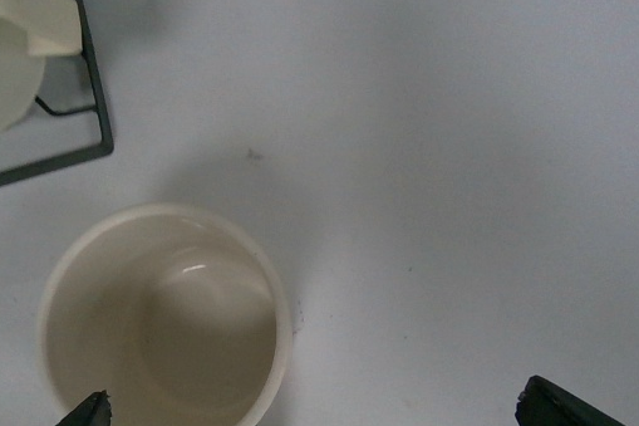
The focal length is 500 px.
The forward offset of the cup at (165, 308) from the gripper's fingertips along the gripper's axis is 5.8 inches.
To grasp the cup at (165, 308), the jaws have to slide left.
